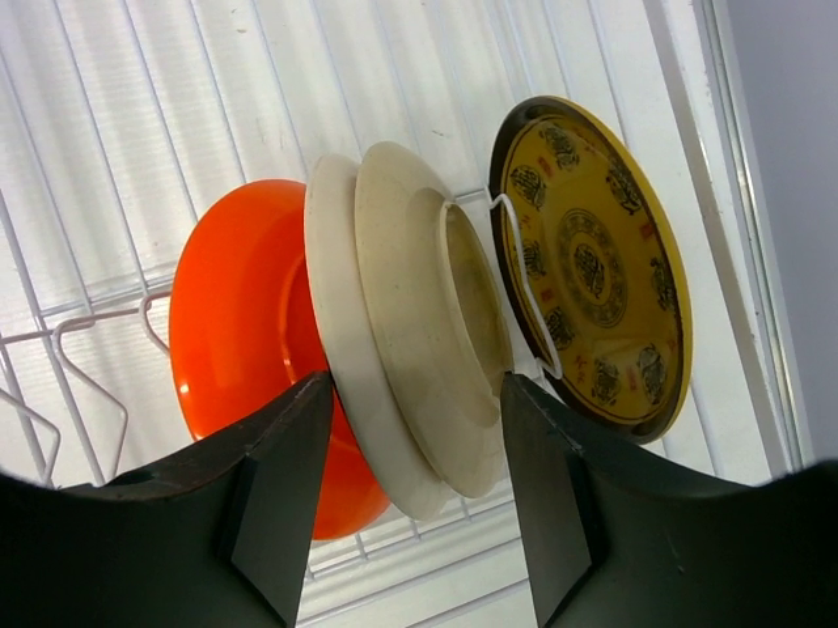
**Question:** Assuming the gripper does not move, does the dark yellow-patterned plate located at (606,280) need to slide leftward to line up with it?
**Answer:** yep

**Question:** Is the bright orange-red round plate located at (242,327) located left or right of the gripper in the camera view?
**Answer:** left

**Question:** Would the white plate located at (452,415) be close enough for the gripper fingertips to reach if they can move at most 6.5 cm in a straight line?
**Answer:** yep

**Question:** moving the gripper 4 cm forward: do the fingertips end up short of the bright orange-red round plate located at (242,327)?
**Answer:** nope

